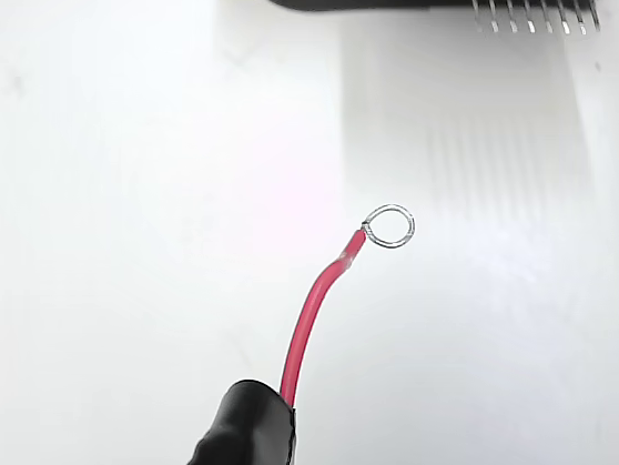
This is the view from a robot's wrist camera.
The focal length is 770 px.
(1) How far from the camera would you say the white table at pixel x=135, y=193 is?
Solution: The depth is 10.6 inches.
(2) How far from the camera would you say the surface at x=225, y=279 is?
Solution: The depth is 9.9 inches.
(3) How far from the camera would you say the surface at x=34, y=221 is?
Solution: The depth is 10.7 inches.
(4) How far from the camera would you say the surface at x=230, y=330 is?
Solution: The depth is 9.6 inches.
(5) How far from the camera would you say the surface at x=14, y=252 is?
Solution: The depth is 10.5 inches.
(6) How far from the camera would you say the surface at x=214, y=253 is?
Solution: The depth is 10.1 inches.
